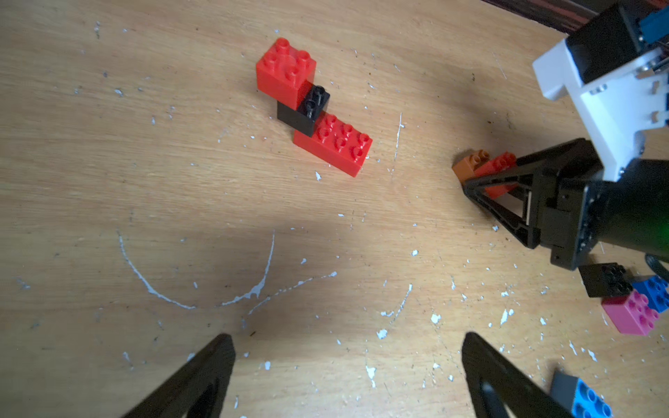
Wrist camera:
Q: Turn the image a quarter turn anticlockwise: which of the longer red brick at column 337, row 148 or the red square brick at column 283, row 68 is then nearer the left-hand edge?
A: the red square brick
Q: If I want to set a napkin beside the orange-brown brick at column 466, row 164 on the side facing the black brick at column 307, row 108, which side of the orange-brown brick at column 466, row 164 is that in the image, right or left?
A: left
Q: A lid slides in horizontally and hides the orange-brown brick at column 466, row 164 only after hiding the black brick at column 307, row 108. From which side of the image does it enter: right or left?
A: left
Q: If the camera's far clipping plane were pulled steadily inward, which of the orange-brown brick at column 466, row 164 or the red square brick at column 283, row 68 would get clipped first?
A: the orange-brown brick
